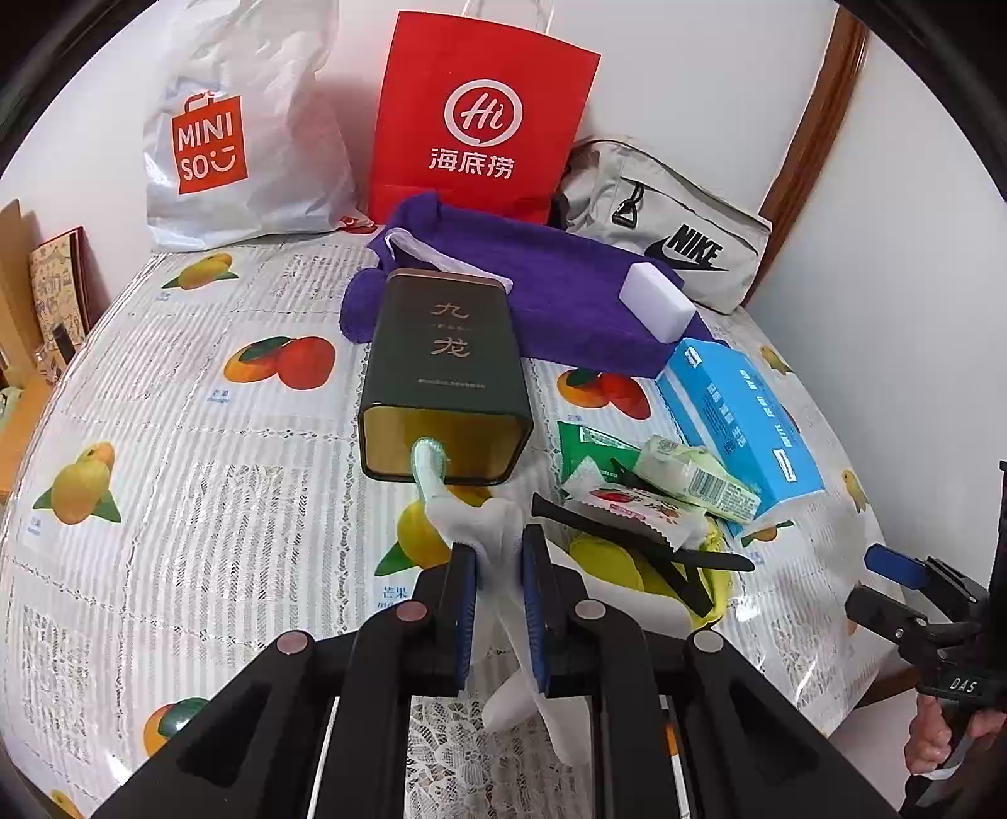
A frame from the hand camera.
the dark box width across (centimetres) ... 8
camera-to-purple towel distance (centimetres) ... 28
est. distance the red bag at column 480, row 109 to the dark box at column 445, row 377 (centimetres) ... 35
